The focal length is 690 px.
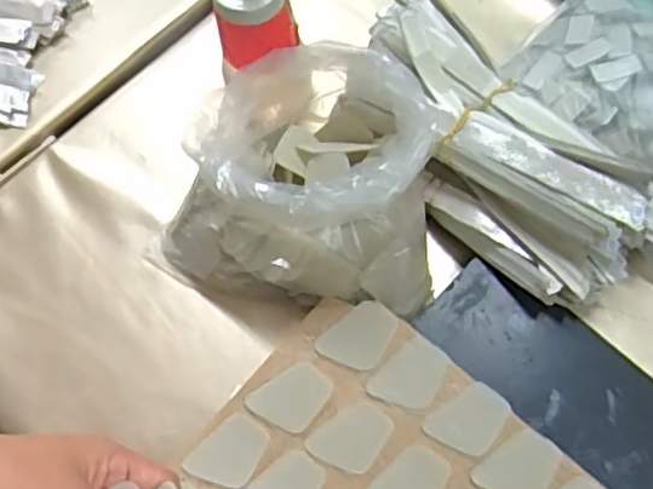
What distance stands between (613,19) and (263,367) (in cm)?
33.6

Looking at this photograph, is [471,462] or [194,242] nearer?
[471,462]

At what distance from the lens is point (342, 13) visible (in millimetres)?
566

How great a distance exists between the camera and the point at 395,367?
43.4 cm

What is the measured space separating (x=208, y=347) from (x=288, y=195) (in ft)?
0.46

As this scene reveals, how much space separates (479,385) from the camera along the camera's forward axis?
0.43 m

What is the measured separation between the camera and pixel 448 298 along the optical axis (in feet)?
1.49

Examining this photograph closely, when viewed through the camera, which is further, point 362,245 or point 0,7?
point 0,7

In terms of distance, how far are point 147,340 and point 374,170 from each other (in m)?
0.21

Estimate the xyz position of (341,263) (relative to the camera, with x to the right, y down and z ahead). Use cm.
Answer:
(0.9, 1.2, 42.9)

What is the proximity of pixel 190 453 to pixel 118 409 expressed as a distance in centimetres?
7.0

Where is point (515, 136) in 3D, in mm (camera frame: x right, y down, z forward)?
(115, -66, 422)

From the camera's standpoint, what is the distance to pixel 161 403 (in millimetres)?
460

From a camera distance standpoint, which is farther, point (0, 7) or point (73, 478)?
point (0, 7)

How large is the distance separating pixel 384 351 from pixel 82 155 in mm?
278

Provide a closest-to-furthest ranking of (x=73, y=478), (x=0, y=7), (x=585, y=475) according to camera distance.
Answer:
(x=73, y=478) < (x=585, y=475) < (x=0, y=7)

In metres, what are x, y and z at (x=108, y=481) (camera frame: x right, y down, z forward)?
(-0.109, 0.119, 0.346)

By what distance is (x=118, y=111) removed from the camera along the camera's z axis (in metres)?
0.54

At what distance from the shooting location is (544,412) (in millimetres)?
424

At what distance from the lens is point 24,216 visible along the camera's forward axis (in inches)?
20.29

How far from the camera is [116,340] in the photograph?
0.48 m

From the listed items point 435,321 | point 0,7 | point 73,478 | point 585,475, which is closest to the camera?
point 73,478

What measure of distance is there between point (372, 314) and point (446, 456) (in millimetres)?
98
